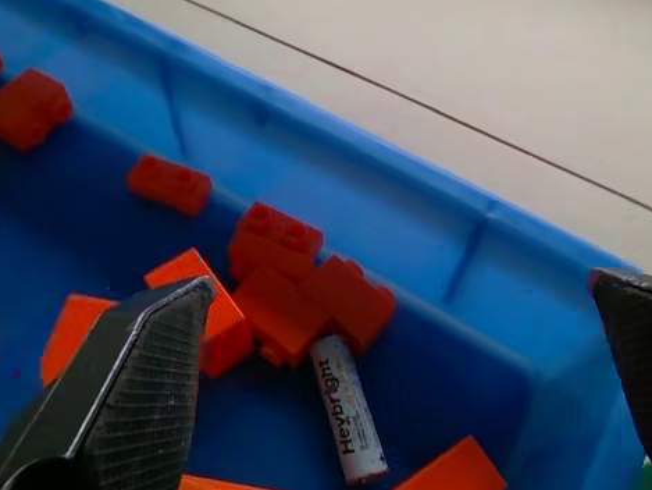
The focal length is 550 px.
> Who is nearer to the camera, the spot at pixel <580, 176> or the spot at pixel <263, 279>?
the spot at pixel <263, 279>
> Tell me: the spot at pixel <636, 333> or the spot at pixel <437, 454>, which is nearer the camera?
the spot at pixel <636, 333>
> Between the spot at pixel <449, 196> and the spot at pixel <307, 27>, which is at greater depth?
the spot at pixel <307, 27>
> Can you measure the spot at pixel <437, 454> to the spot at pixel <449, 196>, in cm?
7.8 cm
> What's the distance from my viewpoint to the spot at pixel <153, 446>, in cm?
7.2 cm
